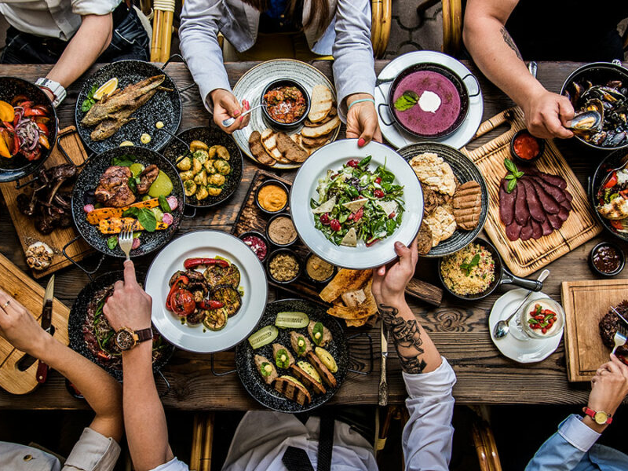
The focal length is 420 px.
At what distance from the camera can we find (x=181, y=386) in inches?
89.4

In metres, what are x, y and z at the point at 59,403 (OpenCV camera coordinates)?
(-1.40, 0.93, 2.21)

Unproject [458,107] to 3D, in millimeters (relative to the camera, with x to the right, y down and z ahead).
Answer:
(852, -763, 2545)

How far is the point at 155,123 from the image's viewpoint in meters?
2.42

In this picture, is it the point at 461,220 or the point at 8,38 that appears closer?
the point at 461,220

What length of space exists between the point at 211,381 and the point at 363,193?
52.2 inches

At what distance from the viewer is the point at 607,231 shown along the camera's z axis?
8.40ft

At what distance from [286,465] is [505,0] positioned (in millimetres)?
3163

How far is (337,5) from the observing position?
2623 millimetres

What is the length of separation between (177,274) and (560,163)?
2.32 meters

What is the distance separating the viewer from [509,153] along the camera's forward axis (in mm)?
2575

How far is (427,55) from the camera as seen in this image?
8.65 ft

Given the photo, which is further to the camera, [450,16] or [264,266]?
[450,16]

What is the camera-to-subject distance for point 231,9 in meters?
2.73

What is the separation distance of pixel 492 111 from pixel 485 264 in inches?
37.5

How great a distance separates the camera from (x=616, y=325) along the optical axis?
2455 millimetres

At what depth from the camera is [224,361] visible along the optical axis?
2.31m

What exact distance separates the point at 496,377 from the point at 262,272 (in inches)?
57.0

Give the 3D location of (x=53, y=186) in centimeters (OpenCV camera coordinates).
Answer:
(-144, -27, 222)

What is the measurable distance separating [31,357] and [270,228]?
57.7 inches

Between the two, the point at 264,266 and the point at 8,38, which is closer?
the point at 264,266
